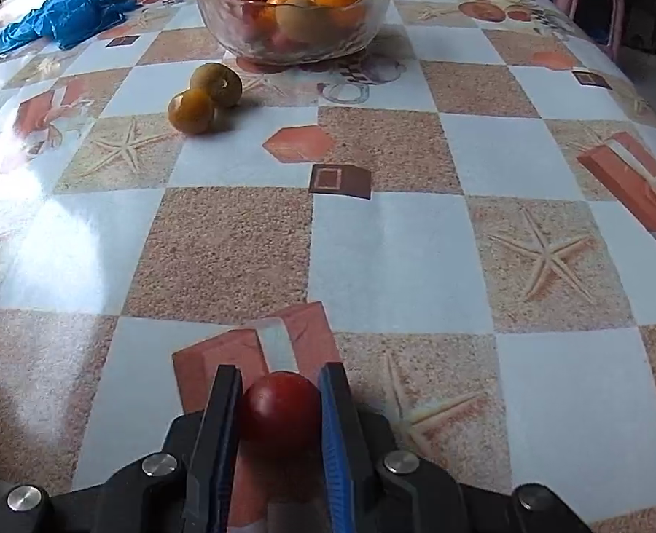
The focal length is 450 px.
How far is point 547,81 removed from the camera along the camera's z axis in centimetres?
24.8

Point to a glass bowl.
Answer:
[296, 44]

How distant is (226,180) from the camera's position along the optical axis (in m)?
0.19

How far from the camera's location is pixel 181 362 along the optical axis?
0.436 ft

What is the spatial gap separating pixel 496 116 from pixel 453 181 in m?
0.07

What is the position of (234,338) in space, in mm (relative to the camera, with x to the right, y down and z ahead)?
(-30, 23, 139)

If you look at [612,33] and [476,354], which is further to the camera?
[612,33]

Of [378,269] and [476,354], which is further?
[378,269]

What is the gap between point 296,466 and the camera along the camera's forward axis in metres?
0.12

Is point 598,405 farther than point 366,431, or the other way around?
point 598,405

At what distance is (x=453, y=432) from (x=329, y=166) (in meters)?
0.12

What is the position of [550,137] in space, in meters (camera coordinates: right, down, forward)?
(0.120, -0.068, 0.211)

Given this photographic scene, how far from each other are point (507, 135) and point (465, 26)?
154 mm

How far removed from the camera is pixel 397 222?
6.79 inches

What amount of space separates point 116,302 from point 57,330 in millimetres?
25

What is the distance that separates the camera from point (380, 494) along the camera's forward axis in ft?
0.24

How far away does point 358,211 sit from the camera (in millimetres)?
175

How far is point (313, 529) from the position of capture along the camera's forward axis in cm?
10.4
